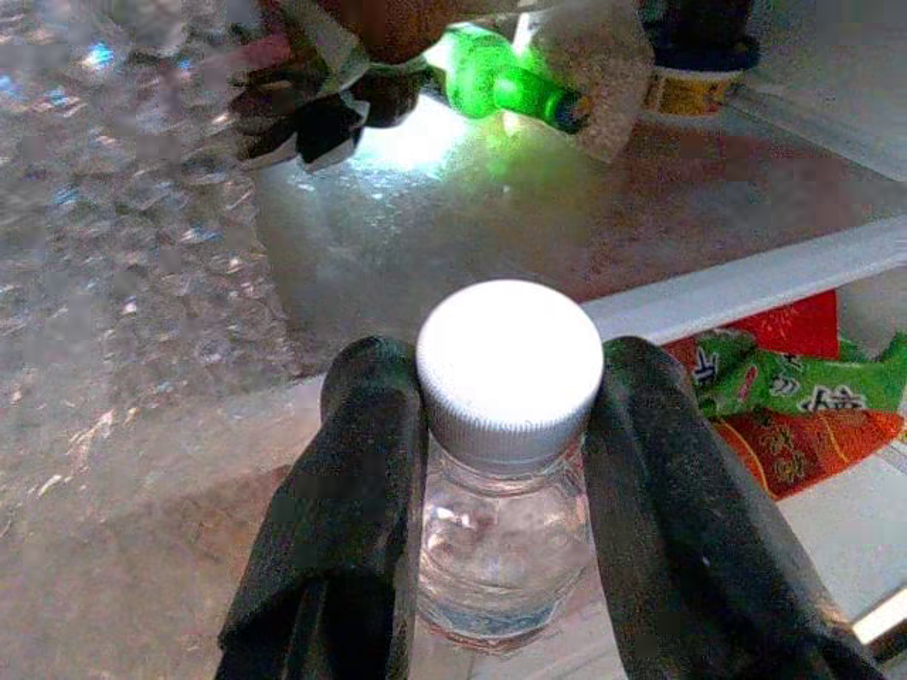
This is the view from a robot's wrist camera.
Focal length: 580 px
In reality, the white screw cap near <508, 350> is 0.027 metres wide.
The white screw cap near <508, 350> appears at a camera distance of 0.087 metres.
